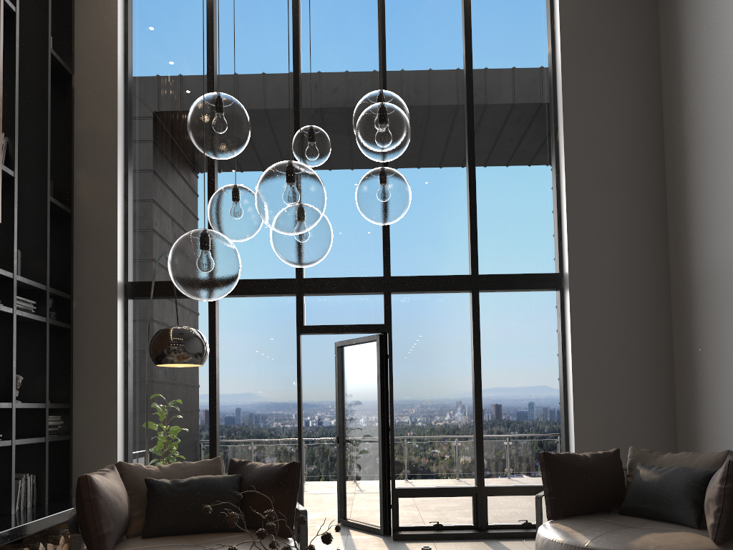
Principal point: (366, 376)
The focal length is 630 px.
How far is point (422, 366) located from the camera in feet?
20.2

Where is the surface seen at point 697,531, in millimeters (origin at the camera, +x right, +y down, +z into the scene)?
(2107, 984, 3988)

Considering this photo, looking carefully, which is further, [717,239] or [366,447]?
[366,447]

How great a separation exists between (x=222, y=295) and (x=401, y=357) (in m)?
4.17

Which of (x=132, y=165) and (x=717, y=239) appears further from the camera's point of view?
(x=132, y=165)

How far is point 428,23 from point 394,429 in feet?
13.5

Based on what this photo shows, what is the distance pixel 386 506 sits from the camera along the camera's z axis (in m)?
6.09

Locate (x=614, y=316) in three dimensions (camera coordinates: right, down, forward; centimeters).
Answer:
(234, -57, 591)

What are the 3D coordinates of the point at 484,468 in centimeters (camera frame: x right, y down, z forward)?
(116, 89, 611)

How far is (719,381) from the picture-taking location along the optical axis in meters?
5.12

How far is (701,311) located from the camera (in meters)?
5.38

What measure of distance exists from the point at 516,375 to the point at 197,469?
3.21m

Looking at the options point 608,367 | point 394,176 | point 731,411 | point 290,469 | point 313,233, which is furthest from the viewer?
point 608,367

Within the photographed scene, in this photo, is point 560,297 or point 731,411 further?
point 560,297

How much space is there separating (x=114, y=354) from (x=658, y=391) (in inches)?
202

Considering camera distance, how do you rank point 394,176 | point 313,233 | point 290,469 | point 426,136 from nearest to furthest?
point 313,233
point 394,176
point 290,469
point 426,136

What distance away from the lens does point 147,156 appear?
629 cm

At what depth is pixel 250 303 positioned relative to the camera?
6.21 metres

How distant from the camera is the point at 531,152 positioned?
6.27 m

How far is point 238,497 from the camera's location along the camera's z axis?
2354 mm

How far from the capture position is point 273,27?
6.35 metres

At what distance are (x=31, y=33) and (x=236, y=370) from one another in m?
3.50

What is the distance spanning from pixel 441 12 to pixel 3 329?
510 centimetres
